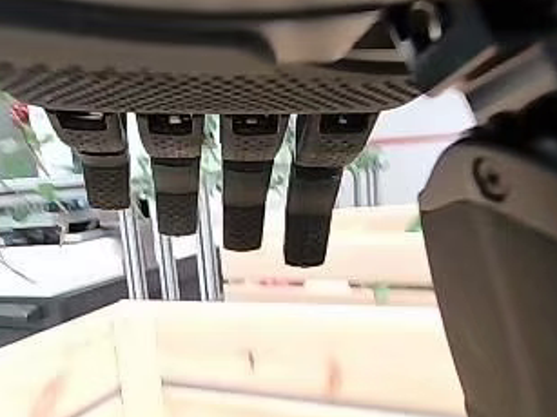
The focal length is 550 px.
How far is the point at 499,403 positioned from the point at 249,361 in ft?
1.047

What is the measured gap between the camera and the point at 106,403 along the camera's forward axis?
1.272 ft

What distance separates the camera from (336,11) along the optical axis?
0.058 metres

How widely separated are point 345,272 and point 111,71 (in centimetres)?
64.8

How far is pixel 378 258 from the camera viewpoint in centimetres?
69.0

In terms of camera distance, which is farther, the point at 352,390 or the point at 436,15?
the point at 352,390

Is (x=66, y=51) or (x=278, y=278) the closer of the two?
(x=66, y=51)

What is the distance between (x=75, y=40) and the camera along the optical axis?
0.059 metres

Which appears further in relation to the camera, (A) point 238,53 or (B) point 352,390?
(B) point 352,390

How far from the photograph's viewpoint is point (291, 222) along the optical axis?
16.7 cm

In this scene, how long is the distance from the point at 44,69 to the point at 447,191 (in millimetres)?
55

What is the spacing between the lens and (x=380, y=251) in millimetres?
689

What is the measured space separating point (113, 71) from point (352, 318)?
0.303 meters

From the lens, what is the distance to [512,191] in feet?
0.224

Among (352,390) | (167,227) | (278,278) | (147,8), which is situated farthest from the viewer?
(278,278)

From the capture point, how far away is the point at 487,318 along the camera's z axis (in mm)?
81

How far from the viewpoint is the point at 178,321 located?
1.341 feet

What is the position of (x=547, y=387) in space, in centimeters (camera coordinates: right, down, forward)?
(3.4, 2.3, 7.5)

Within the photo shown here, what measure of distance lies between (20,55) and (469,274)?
64mm

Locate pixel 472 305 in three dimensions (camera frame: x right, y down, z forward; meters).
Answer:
(0.027, 0.014, 0.083)

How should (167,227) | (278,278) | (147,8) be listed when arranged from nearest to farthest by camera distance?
1. (147,8)
2. (167,227)
3. (278,278)

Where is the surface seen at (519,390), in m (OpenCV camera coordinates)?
(0.033, 0.026, 0.080)
